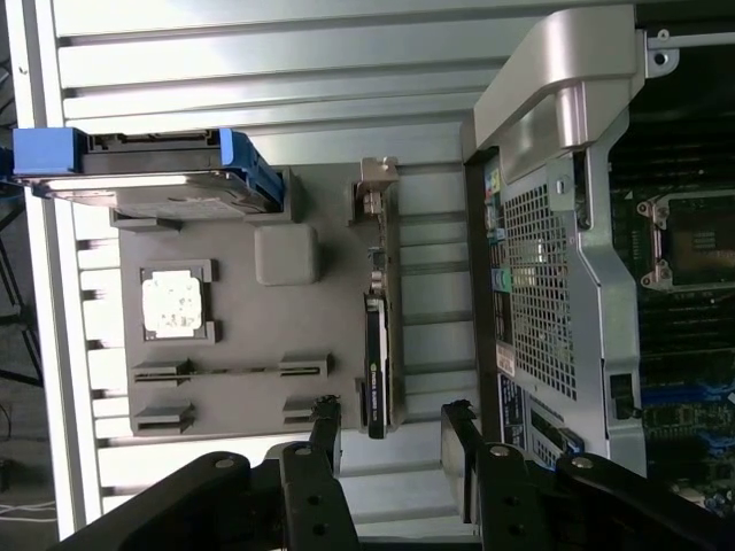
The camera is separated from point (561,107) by 202 millimetres.
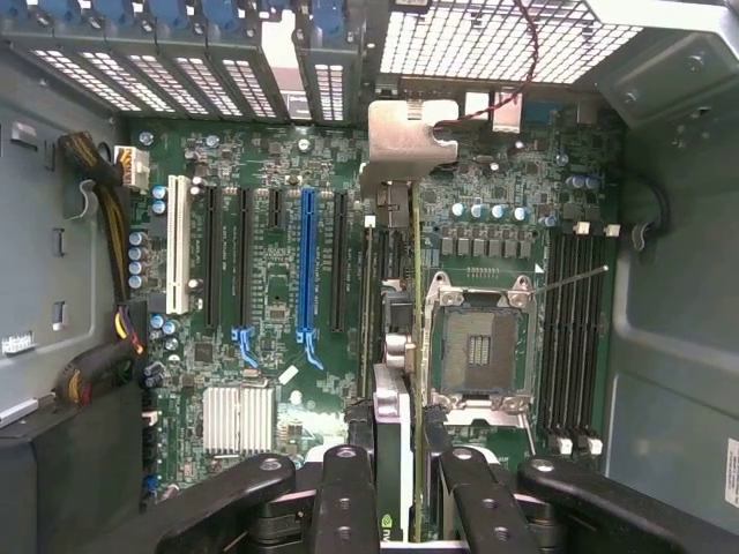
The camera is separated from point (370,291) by 297 millimetres.
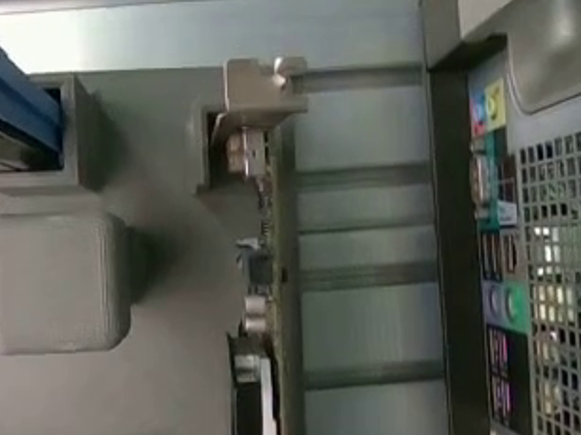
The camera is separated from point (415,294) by 304 millimetres.
